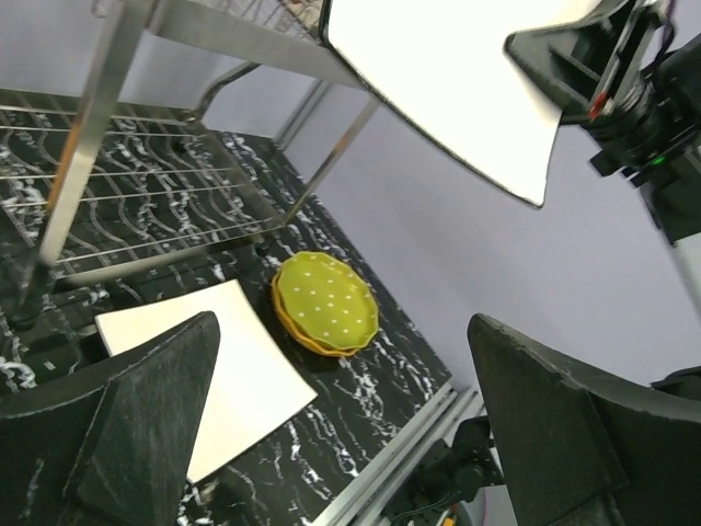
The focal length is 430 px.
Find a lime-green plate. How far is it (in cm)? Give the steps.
Position in the image: (324, 296)
Opposite edges: (289, 258), (368, 343)
Apparent span = √((368 − 289)² + (343 − 258)²) = 116 px
Real span ≈ 19.5 cm
Distance from the camera = focal length × real span / apparent span = 430 × 19.5 / 116 = 72.3 cm
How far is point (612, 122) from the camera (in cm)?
35.3
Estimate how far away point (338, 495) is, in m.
0.542
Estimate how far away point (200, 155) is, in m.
0.817
